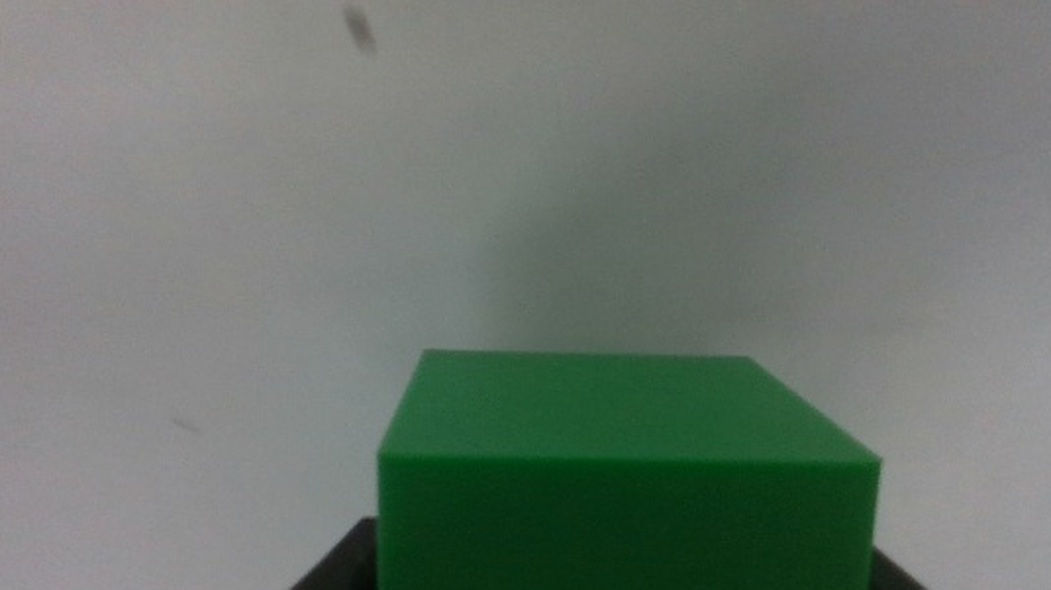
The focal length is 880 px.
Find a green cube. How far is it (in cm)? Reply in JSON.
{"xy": [630, 498], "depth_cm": 10.5}
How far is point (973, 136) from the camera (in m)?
0.153
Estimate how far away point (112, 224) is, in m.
0.143
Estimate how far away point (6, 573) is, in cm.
15.1
